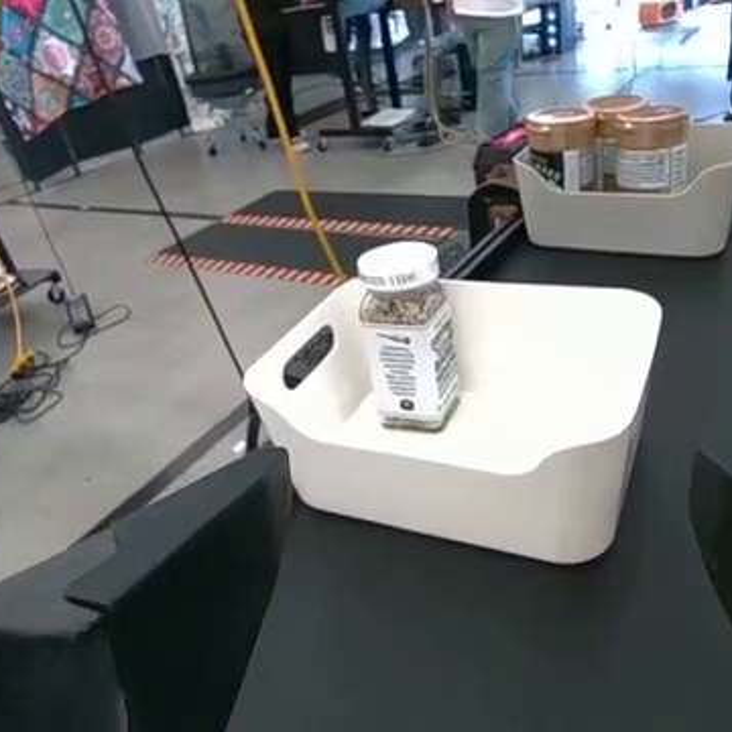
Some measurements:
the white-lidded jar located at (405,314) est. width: 5.2 cm.
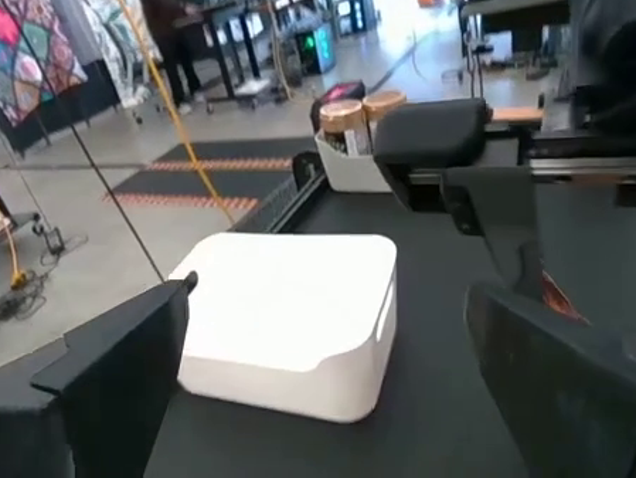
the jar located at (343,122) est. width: 5.9 cm.
